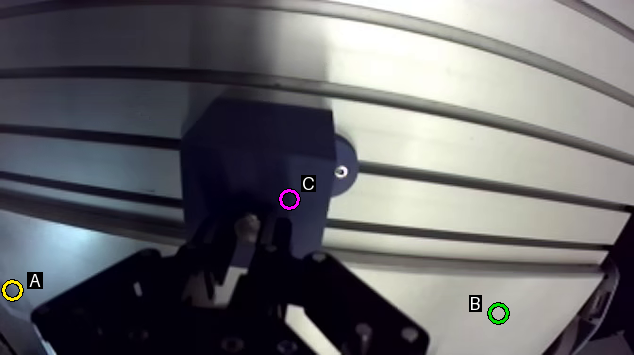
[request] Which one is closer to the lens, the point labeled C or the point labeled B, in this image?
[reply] The point labeled C
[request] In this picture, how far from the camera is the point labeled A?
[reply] 12.8 inches
